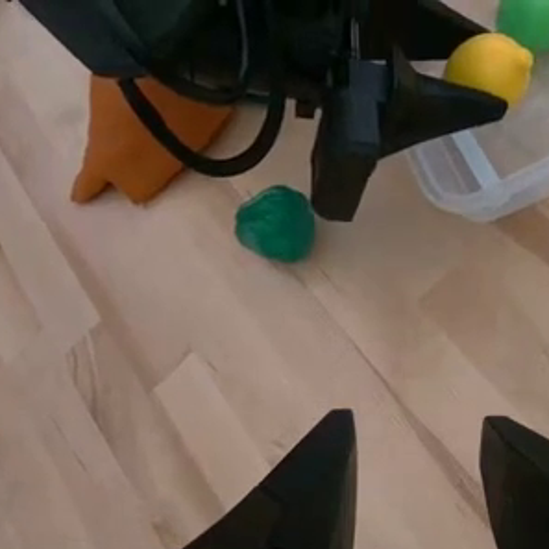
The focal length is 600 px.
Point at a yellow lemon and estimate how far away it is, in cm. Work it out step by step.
Pixel: (488, 65)
Edge pixels: (455, 50), (530, 78)
Span in the image = sqrt((530 - 455)^2 + (78 - 50)^2) = 80 px
True span: about 4.2 cm
Distance from the camera = focal length * true span / span in the image = 600 * 4.2 / 80 = 31.5 cm
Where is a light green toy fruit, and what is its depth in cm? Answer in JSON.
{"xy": [533, 30], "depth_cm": 35.9}
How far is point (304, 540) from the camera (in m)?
0.064
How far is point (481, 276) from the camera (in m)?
0.371
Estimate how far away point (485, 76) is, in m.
0.310
